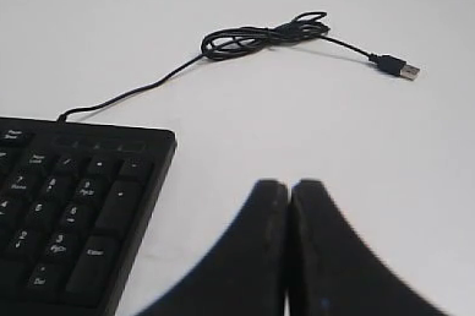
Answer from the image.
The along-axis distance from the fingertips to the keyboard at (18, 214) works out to 18.4 cm.
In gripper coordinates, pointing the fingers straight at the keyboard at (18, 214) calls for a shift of 14.0 cm left and 10.6 cm down.
